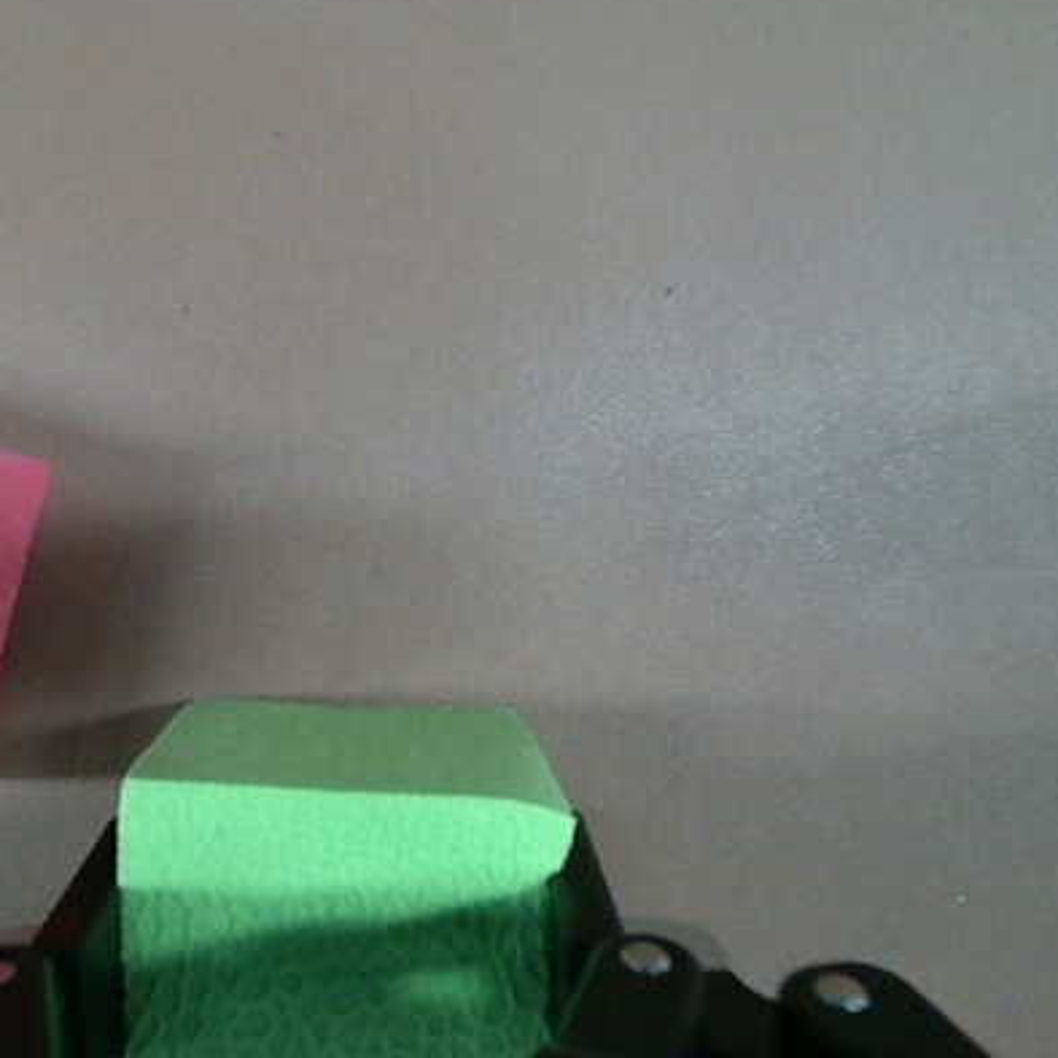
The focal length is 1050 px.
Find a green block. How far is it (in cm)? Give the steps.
Location: (340, 868)
Edge pixels: (124, 910), (547, 921)
Apparent size = √((547 - 124)² + (921 - 910)²) = 423 px
Physical size ≈ 5.4 cm
Depth = focal length × physical size / apparent size = 1050 × 5.4 / 423 = 13.4 cm
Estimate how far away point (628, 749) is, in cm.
19.1
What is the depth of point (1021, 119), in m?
0.196
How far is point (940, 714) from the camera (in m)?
0.191
